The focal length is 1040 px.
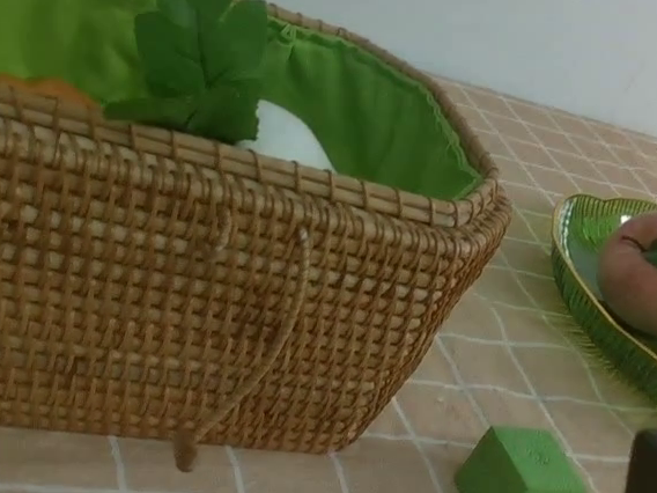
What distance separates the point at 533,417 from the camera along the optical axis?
1.648 ft

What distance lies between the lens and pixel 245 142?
350 mm

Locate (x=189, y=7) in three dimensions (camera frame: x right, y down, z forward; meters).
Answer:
(-0.047, -0.080, 0.347)

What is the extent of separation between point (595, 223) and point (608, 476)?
0.225 metres

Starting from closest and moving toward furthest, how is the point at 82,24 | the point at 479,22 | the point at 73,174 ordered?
the point at 73,174
the point at 82,24
the point at 479,22

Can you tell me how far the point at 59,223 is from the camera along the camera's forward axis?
12.14 inches

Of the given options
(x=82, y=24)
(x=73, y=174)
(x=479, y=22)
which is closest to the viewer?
(x=73, y=174)

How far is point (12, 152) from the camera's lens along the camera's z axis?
29.5 cm

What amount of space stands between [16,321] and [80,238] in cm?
3.8

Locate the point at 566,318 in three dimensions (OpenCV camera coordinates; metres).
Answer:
(0.136, 0.041, 0.603)

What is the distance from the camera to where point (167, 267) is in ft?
1.072

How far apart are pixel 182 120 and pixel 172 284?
55mm

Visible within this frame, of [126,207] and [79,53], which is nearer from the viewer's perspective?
[126,207]

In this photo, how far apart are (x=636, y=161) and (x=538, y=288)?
334 mm

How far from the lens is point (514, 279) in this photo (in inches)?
24.19

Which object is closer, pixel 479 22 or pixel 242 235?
pixel 242 235

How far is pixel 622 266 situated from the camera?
1.970 ft

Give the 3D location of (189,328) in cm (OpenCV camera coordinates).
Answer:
(-4.6, 2.7, 34.7)

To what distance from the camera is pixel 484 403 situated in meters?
0.494

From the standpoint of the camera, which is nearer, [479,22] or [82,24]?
[82,24]

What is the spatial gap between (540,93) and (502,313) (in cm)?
38.5

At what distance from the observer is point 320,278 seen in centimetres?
34.5

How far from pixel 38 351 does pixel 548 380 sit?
0.945 feet
